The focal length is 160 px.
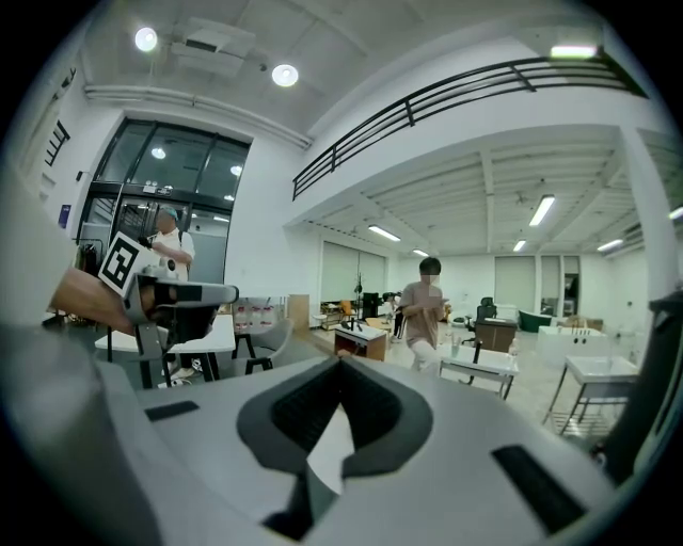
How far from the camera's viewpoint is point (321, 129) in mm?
3207

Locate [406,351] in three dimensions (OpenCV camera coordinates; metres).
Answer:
(1.283, 1.524, 3.007)

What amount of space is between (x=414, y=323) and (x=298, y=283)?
3.17 meters

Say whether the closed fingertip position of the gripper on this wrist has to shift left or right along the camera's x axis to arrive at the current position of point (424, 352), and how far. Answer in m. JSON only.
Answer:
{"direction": "right", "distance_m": 0.693}

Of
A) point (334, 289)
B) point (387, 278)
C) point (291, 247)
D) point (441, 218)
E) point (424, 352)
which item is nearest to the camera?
point (424, 352)

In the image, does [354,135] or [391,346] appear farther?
[391,346]

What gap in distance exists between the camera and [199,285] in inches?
6.35

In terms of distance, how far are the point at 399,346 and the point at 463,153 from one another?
11.580 feet

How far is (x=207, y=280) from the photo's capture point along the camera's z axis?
9.364 feet

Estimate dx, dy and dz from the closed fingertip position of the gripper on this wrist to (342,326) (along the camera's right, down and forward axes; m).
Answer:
(-0.007, 0.610, 1.974)

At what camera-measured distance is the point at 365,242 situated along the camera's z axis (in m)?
5.70

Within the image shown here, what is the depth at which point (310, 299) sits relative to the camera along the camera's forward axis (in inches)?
167.08

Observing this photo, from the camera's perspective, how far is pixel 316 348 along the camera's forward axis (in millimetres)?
2558

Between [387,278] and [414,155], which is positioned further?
[387,278]

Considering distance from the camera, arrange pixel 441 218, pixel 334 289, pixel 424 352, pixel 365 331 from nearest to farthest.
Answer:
pixel 424 352
pixel 365 331
pixel 441 218
pixel 334 289

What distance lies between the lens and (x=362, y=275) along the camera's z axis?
19.023 feet

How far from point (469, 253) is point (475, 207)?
3.48 m

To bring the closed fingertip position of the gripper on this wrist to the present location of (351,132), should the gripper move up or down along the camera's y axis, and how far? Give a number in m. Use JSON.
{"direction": "up", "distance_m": 2.522}

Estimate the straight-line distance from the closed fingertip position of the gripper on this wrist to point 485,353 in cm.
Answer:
176.8

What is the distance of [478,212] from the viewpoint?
8.505 ft

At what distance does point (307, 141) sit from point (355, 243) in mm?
3397

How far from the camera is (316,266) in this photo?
4376 mm

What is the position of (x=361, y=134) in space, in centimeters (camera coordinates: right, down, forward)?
(28.6, -224.2, 206.1)

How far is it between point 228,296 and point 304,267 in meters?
4.05

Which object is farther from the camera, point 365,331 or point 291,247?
point 291,247

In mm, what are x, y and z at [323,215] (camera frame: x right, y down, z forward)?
(-453, -1437, 3666)

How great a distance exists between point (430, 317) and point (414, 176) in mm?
1911
